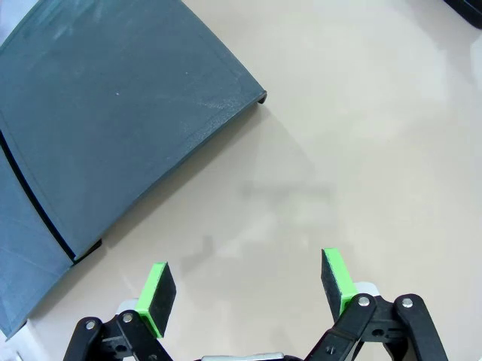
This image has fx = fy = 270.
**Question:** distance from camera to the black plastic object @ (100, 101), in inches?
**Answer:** 7.6 in

